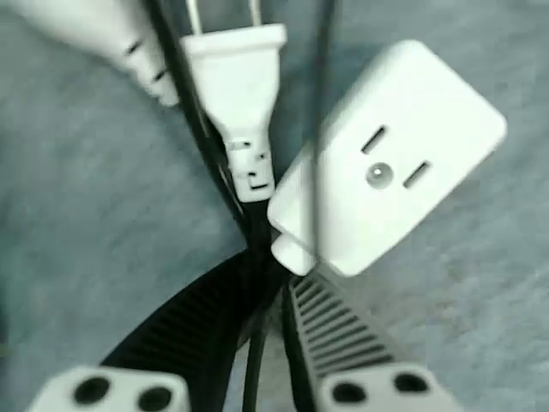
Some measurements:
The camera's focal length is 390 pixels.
the surface at [161, 293] compared to the surface at [11, 158], nearer ... The surface at [11, 158].
viewer distance to the white outlet socket at pixel [395, 190] ... 9.6cm.
the surface at [474, 55] z distance from camera ... 8.3cm.
camera depth of the surface at [381, 202] ... 9.7cm.
sensor-to-surface at [448, 148] distance ... 9.1cm.
the surface at [126, 99] depth value ... 8.8cm.
